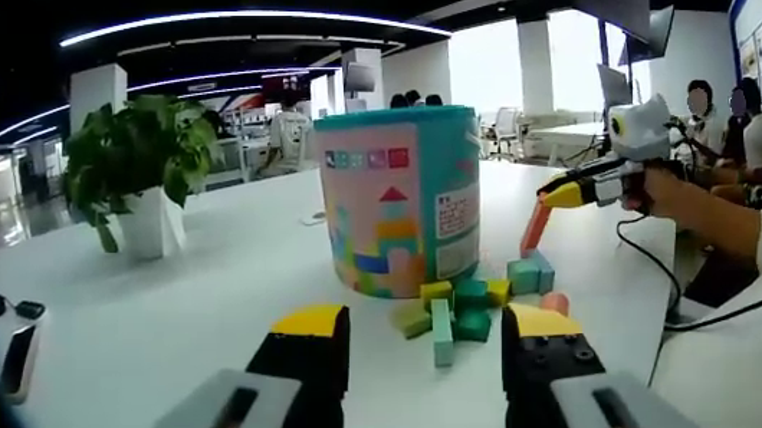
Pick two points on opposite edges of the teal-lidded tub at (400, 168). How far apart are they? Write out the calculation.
True span ~ 16.9 cm
Edge pixels: (327, 210), (477, 195)
Span in the image = sqrt((477 - 327)**2 + (210 - 195)**2) = 151 px
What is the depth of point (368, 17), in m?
4.302
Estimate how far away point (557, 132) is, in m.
2.245
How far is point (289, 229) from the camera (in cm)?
55.3
